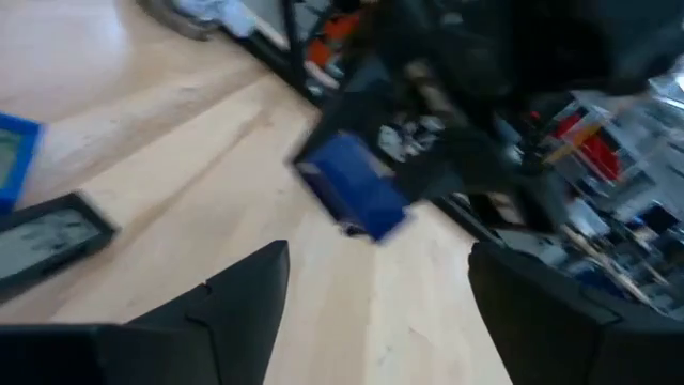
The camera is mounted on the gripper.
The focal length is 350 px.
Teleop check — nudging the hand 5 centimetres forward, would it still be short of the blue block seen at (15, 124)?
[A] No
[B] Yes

B

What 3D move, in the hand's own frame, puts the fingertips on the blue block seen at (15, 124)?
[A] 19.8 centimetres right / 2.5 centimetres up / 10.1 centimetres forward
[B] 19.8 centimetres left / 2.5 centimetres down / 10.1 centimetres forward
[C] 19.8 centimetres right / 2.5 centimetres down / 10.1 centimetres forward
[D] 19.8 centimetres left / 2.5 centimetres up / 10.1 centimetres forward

D

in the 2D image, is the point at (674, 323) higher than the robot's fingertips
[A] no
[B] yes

A

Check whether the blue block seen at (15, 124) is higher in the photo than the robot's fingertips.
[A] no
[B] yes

B

